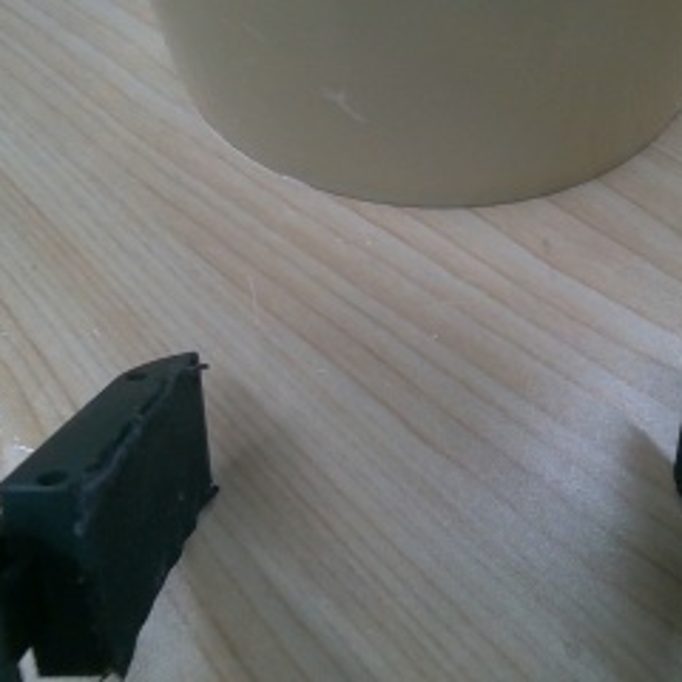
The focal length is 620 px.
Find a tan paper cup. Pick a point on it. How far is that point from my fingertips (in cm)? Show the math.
Where the fingertips would meet: pixel (437, 376), depth: about 11.2 cm
Tan paper cup: pixel (424, 103), depth: about 10.6 cm
Forward = object depth - fingertip depth = 10.6 - 11.2 = -0.6 cm
Right of the fingertips: about -0.3 cm
Down from the fingertips: about -4.7 cm
Distance = sqrt(forward^2 + right^2 + down^2) = sqrt((-0.6)^2 + (-0.3)^2 + (-4.7)^2) = 4.7 cm
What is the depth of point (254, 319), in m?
0.117
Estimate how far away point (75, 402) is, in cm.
10.9
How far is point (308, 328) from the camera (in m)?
0.116
